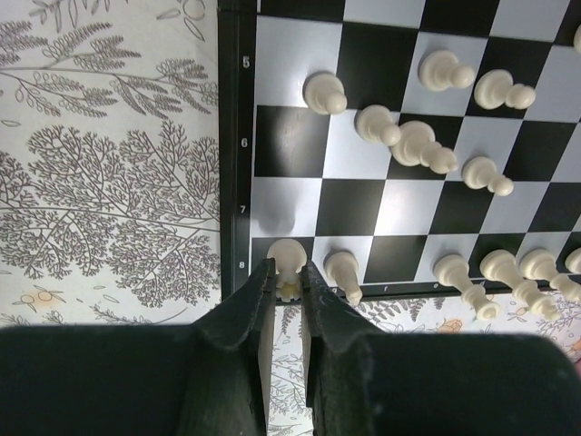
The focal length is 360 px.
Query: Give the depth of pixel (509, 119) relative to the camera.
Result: roughly 0.166 m
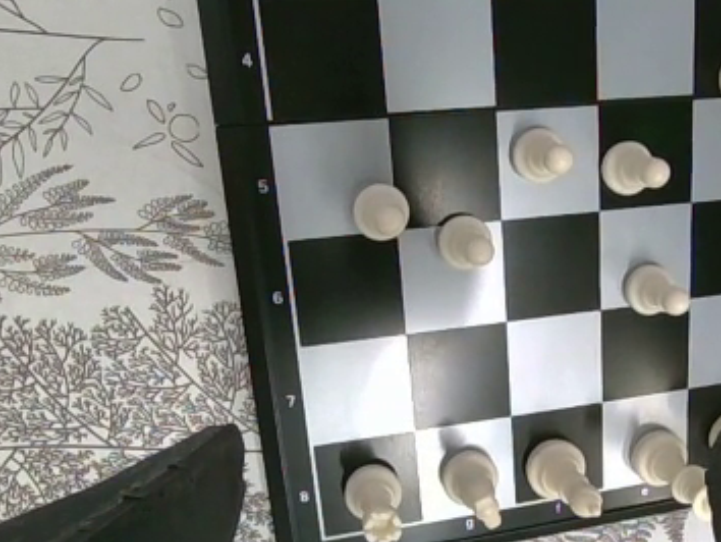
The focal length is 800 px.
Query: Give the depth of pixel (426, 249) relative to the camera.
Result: roughly 0.237 m
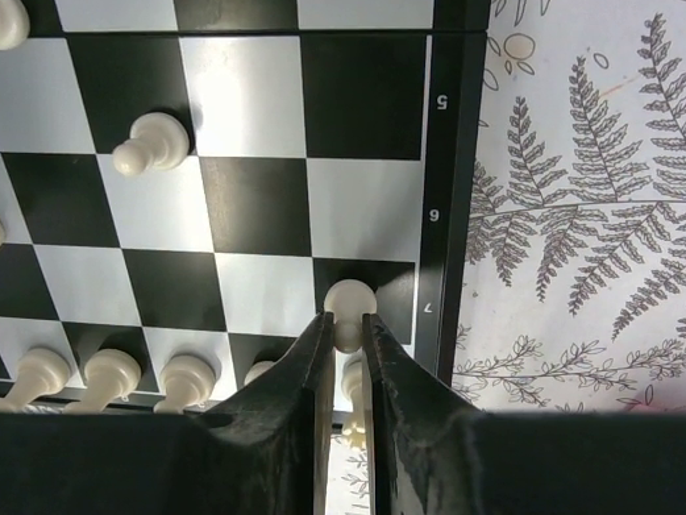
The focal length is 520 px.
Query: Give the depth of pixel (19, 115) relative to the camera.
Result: roughly 0.150 m
